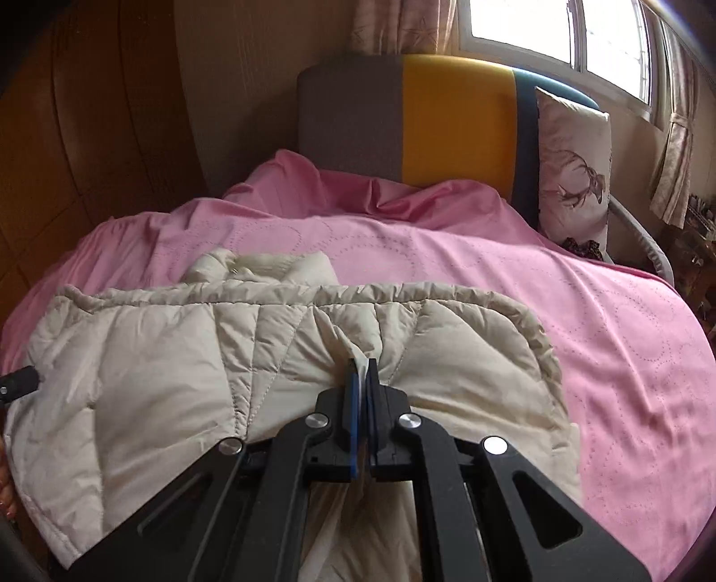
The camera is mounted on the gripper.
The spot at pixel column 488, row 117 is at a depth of 65.6 cm.
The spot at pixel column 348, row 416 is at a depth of 7.9 cm.
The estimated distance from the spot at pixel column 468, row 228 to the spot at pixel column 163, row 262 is 66.7 cm.
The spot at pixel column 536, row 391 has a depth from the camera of 11.6 cm.
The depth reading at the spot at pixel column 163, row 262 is 35.0 cm.
